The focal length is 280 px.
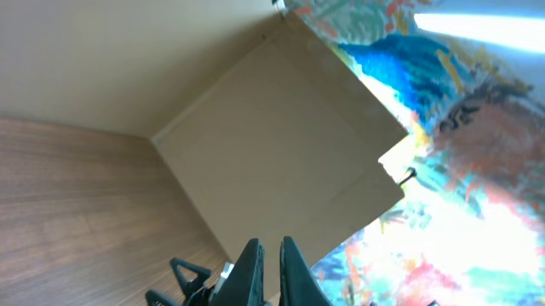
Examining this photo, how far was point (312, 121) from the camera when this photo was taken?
1068 millimetres

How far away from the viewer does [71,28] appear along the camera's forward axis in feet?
1.899

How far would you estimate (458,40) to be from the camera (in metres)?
2.386

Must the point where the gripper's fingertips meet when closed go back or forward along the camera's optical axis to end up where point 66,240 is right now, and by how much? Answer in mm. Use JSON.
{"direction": "forward", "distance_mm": 468}

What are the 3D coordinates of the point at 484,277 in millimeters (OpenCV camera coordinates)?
(1710, 1000, 2201)

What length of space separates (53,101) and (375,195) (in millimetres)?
1019

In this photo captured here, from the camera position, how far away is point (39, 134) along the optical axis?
0.683m

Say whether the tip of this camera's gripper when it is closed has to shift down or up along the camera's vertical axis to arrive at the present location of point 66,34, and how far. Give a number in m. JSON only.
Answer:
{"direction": "up", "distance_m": 0.289}

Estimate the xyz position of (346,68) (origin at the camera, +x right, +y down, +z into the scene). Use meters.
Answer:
(0.284, -0.331, 1.067)

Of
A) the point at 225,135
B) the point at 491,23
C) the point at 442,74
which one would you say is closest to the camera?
the point at 225,135

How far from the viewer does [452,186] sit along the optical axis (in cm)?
232.1

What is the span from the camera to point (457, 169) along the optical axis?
2316mm

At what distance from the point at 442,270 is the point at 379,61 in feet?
6.289

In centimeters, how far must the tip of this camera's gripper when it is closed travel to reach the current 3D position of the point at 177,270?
49.3

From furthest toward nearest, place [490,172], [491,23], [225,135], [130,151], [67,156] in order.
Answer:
[490,172] > [491,23] > [225,135] > [130,151] > [67,156]

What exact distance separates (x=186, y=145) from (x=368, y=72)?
6.717ft

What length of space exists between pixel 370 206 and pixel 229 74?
2.492 feet

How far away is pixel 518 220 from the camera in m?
2.162

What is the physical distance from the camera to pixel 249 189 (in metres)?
1.083

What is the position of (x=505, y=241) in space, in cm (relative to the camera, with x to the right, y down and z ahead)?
(185.4, 70.4, 217.7)

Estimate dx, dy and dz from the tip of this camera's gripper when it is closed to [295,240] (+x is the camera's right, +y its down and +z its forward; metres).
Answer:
(0.087, 0.292, 0.932)

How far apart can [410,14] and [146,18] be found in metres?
2.611

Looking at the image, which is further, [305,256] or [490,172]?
[490,172]

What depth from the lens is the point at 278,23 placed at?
3.571 ft

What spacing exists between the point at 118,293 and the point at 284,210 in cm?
60.3

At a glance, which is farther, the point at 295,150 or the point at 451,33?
the point at 451,33

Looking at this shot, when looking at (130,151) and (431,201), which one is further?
(431,201)
